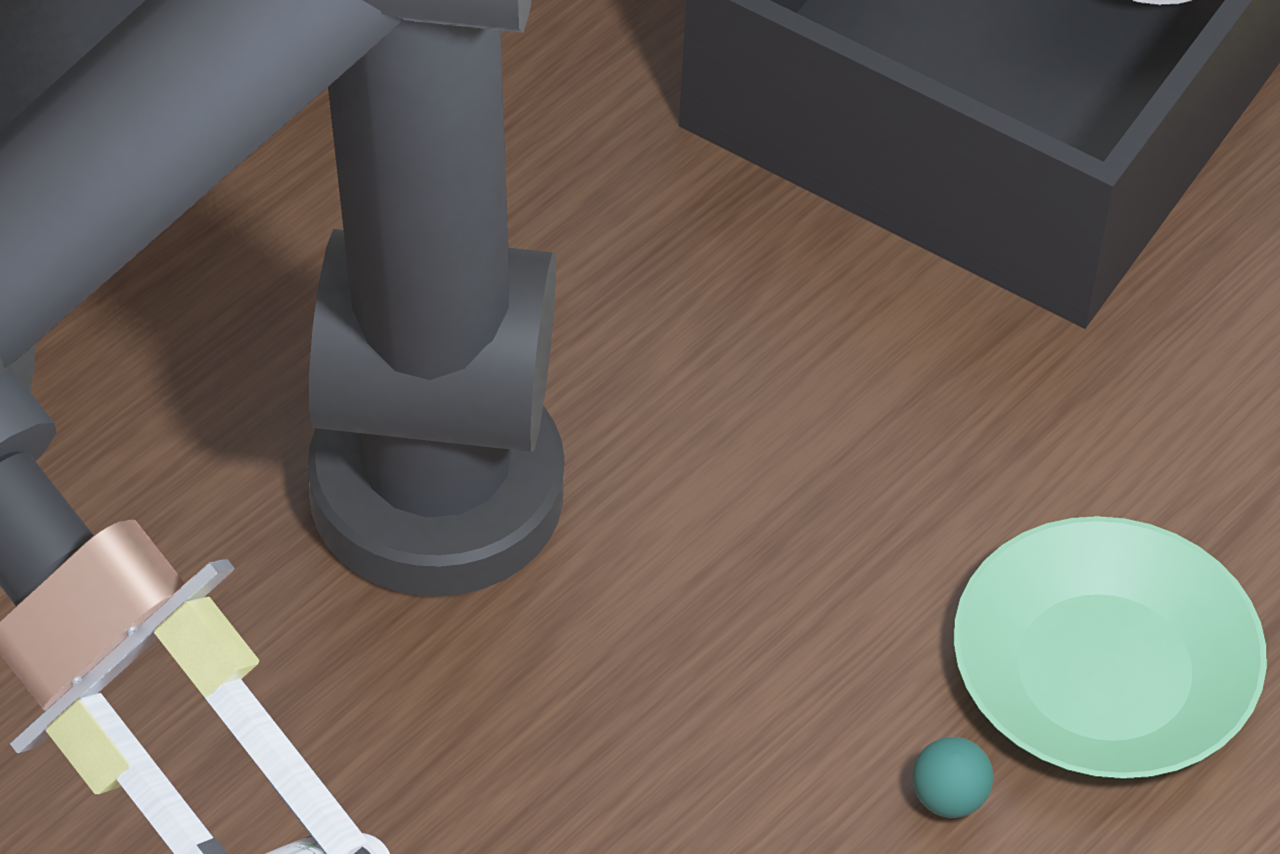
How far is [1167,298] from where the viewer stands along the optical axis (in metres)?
2.194

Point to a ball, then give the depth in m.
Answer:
[952,777], 1.963 m

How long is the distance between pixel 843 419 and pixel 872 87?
0.581 ft

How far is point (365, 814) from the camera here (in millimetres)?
1983

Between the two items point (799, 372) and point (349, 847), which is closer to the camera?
point (349, 847)

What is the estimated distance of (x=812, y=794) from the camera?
1.998 metres

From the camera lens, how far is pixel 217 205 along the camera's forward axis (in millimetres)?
2212

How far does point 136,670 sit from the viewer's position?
2029 mm

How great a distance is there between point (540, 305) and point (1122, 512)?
1.170 feet

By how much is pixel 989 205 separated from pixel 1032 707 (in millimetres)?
288

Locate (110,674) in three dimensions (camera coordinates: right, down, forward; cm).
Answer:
(-22.5, 10.5, 171.2)

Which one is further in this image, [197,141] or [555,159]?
[555,159]

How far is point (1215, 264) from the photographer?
220.9 cm

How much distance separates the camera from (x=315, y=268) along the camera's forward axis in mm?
2188

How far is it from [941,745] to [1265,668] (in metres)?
0.177

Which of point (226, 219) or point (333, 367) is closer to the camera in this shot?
point (333, 367)

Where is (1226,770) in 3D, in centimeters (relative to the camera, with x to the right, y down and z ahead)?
(29.4, 17.2, 201.4)

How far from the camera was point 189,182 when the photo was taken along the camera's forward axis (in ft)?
5.482
